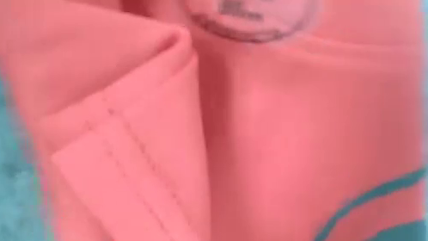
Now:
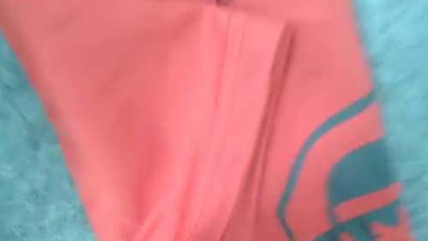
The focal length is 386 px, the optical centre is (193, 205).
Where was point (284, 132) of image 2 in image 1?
[314, 193]
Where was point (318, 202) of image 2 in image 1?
out of view
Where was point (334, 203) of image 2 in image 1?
out of view
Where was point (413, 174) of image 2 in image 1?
out of view
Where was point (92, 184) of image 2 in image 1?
[78, 227]
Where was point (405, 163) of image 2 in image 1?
out of view
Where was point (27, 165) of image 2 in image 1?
out of view
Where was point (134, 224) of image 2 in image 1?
out of view
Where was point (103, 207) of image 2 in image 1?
out of view
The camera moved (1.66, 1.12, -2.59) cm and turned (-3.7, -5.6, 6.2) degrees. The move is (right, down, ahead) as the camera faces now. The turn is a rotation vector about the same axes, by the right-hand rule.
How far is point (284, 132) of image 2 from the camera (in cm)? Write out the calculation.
Same point in image 1: (314, 193)
Lens distortion: small
Without the rotation = (314, 193) rotated by (3.7, 5.6, -6.2) degrees = (354, 151)
Disparity in x = 354 - 284 = 70 px
Pixels from centre = 354 - 193 = 161 px
Depth = (focal length × move right - pixels from centre × move ahead) / disparity = (386 × 1.66 - 161 × (-2.59)) / 70 = (640.76 - (-416.99)) / 70 = 1057.75 / 70 = 15.1 cm
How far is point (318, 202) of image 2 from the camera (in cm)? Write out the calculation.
Same point in image 1: out of view, so can't triangulate
Depth by eye ≈ 16.3 cm
